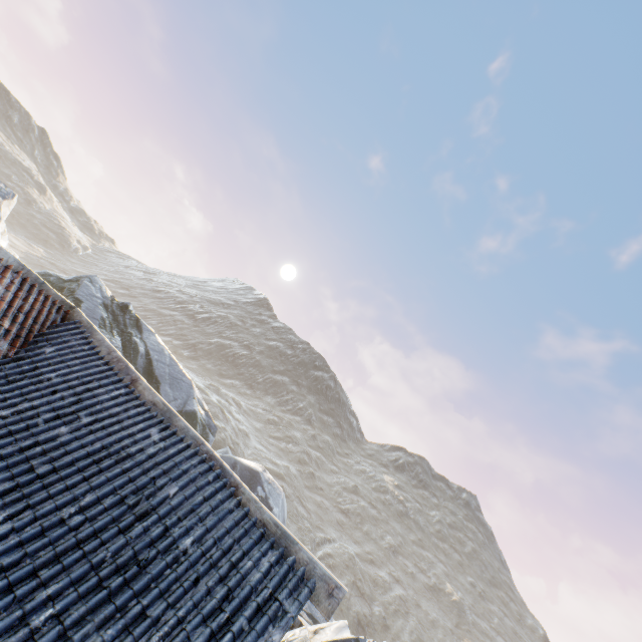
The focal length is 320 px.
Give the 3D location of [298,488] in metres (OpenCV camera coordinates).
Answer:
(-3.61, 26.71, 51.34)

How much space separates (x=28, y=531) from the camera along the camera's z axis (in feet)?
12.4

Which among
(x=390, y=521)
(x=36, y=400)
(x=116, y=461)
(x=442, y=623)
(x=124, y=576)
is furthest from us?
(x=390, y=521)

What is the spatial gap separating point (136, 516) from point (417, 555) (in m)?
75.4

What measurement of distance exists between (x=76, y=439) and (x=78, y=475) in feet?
2.11

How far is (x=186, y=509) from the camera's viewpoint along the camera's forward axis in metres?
4.55

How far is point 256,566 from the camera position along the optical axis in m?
4.32

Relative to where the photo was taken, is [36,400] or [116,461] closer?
[116,461]

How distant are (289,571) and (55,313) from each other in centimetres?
687

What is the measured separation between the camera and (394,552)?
183 feet

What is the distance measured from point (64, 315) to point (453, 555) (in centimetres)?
9534

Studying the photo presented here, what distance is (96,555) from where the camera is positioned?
381 cm

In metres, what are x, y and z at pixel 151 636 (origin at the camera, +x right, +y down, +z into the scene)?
(-1.79, 3.34, 3.40)

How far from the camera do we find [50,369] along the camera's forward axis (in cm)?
580

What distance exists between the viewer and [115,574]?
3740 mm

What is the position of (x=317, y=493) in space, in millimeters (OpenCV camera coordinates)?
(-620, 30381, 56688)

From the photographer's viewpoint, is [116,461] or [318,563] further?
[116,461]

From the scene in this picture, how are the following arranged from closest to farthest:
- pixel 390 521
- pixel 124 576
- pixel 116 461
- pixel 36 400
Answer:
pixel 124 576
pixel 116 461
pixel 36 400
pixel 390 521

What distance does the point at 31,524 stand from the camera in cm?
386

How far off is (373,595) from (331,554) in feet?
23.6

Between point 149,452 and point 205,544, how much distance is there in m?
1.66

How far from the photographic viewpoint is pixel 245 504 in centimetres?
495

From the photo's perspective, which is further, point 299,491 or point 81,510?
point 299,491
